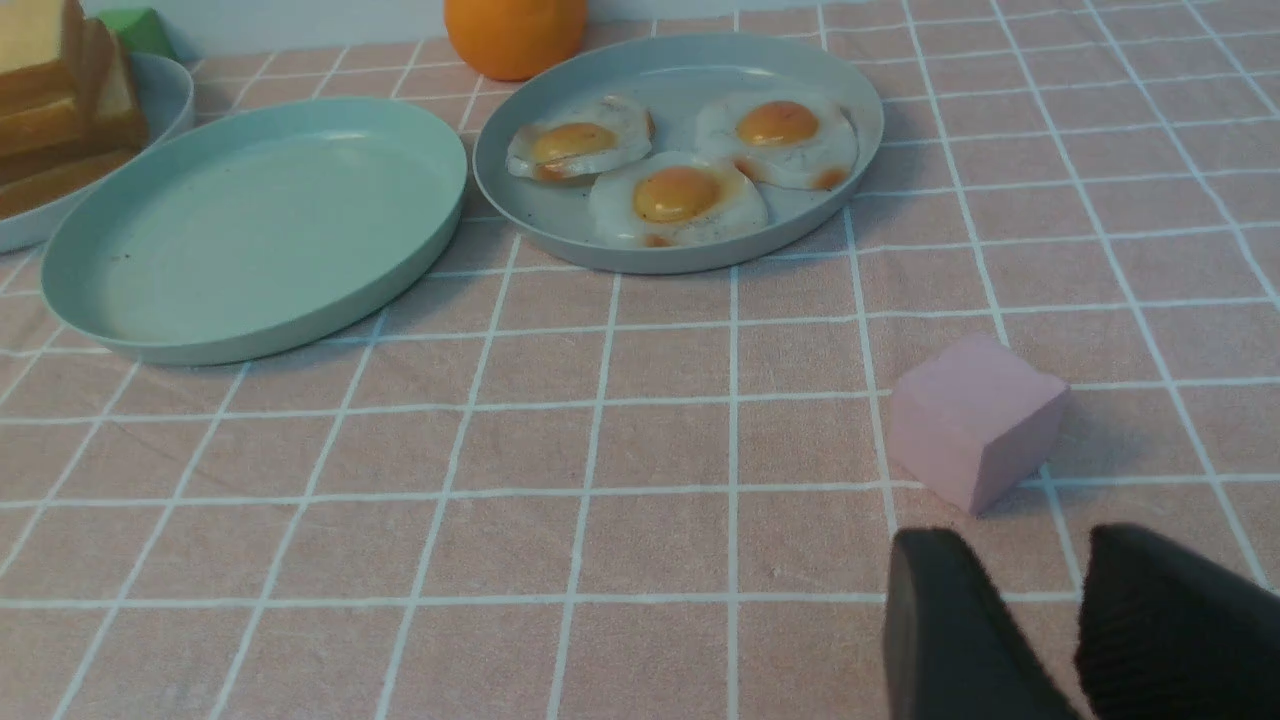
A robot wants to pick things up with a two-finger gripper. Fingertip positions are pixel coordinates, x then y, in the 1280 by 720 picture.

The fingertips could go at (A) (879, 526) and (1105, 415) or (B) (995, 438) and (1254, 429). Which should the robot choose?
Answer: A

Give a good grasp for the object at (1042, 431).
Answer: [[855, 494], [1075, 400]]

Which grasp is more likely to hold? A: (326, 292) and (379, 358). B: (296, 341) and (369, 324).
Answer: A

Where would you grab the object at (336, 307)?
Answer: [[330, 290], [365, 365]]

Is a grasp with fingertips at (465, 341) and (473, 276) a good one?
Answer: No

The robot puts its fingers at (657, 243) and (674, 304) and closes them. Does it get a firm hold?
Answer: Yes

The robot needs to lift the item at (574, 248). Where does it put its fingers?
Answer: [[715, 308], [723, 227]]

